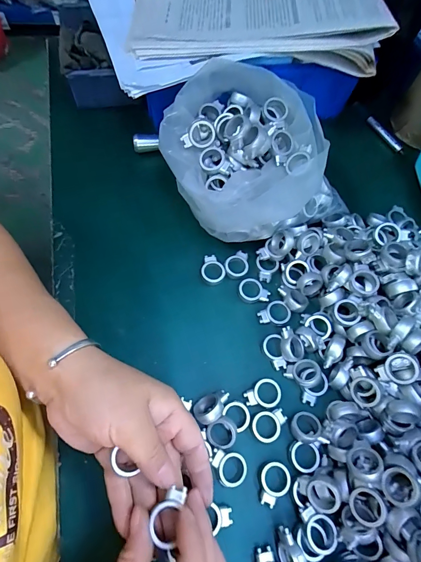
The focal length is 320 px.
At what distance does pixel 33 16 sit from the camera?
1.833 metres

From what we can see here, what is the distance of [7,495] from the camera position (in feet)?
0.623

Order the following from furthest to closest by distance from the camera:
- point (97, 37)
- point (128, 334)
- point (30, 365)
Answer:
point (97, 37) → point (128, 334) → point (30, 365)

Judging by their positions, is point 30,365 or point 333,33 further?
point 333,33

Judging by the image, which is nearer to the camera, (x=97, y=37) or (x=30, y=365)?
(x=30, y=365)

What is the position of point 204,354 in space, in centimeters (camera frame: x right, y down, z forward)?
(-0.6, 7.4, 32.4)

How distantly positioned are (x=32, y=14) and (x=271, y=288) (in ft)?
7.802

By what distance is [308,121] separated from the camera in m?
0.308

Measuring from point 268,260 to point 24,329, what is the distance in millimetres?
242

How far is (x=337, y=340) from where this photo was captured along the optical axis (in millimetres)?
312

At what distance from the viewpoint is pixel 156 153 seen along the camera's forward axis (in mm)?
419

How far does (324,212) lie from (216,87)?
0.180 meters

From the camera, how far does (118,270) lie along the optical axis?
35.2 centimetres

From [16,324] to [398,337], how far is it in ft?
0.998

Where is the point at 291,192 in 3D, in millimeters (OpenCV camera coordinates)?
(76, -84, 307)

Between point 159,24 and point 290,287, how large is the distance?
32.1cm

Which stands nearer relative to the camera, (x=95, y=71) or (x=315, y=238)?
(x=315, y=238)

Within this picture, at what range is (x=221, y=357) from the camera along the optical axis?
0.324 m

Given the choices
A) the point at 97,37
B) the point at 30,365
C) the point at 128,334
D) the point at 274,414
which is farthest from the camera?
the point at 97,37

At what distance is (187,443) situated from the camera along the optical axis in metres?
0.234

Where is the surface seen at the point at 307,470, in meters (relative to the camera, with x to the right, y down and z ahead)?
(0.084, 0.163, 0.279)

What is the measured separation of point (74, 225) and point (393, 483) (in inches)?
15.38

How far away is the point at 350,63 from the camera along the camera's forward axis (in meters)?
0.361
